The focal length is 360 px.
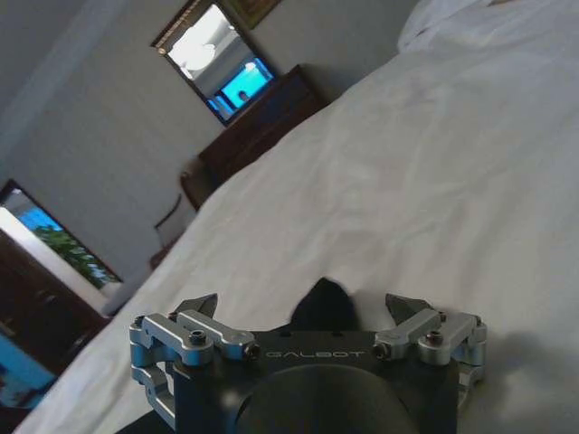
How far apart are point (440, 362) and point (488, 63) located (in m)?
0.41

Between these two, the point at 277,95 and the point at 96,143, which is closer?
the point at 277,95

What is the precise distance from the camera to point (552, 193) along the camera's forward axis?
20.0cm

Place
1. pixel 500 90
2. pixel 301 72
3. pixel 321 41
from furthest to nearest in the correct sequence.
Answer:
pixel 321 41 > pixel 301 72 > pixel 500 90

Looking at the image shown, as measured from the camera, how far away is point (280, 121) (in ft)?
9.48

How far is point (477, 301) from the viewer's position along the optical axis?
185 millimetres

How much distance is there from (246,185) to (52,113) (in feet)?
11.71

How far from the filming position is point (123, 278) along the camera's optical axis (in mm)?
4314

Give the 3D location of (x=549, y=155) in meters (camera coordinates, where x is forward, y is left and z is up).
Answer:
(0.227, -0.170, 0.042)

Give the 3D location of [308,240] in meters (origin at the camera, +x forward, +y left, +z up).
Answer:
(0.391, -0.025, -0.023)

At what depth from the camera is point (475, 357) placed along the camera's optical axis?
15.2cm

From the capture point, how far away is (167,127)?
3.52 m

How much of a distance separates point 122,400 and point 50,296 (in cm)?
486.9

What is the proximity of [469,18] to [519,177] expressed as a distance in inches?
23.56

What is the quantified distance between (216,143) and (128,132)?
117.9 cm

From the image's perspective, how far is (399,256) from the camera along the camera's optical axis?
0.862 ft

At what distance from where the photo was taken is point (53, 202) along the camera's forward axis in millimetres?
4004

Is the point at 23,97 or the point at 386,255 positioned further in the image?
the point at 23,97

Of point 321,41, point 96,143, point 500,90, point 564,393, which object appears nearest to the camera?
point 564,393

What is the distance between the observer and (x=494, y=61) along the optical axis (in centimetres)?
39.8

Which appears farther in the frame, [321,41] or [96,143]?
[96,143]

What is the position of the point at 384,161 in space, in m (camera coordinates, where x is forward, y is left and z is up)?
(0.407, -0.113, 0.068)

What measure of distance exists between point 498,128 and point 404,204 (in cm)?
9.9
